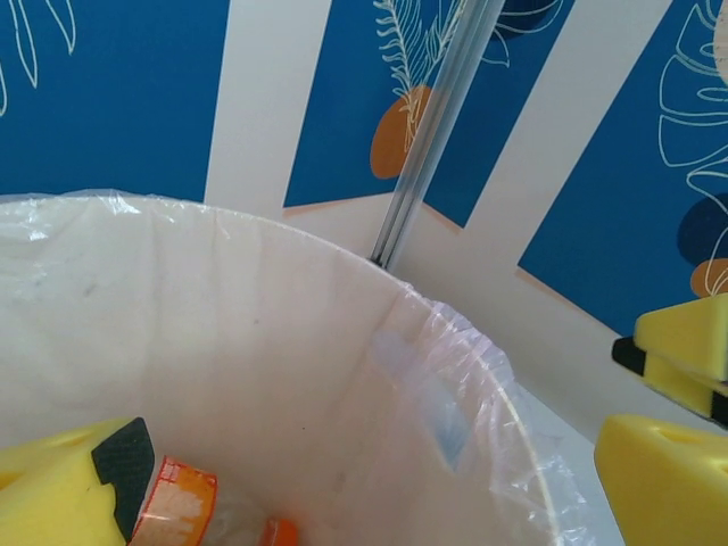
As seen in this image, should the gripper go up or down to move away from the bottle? up
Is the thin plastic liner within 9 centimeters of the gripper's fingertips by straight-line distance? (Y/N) N
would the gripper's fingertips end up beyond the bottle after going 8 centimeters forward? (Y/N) N
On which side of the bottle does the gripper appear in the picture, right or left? right
